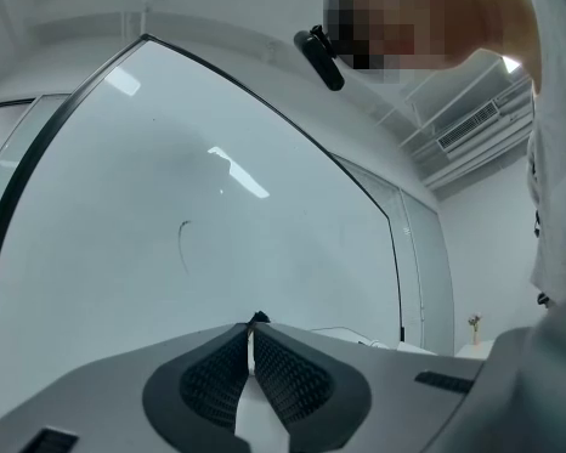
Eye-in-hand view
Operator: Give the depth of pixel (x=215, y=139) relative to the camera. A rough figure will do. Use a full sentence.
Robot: The estimated depth of pixel (x=215, y=139) from the camera is 26 cm.
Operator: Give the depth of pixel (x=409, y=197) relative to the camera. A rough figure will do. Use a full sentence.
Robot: The estimated depth of pixel (x=409, y=197) from the camera is 202 cm.
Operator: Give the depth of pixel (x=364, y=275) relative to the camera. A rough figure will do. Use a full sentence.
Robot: The estimated depth of pixel (x=364, y=275) from the camera is 53 cm.
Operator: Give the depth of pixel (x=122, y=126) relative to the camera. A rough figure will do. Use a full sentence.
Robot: The estimated depth of pixel (x=122, y=126) from the camera is 16 cm.
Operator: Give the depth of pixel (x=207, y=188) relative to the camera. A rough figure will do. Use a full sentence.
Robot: The estimated depth of pixel (x=207, y=188) from the camera is 23 cm.
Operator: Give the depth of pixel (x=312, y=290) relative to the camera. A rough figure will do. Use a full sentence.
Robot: The estimated depth of pixel (x=312, y=290) from the camera is 33 cm.
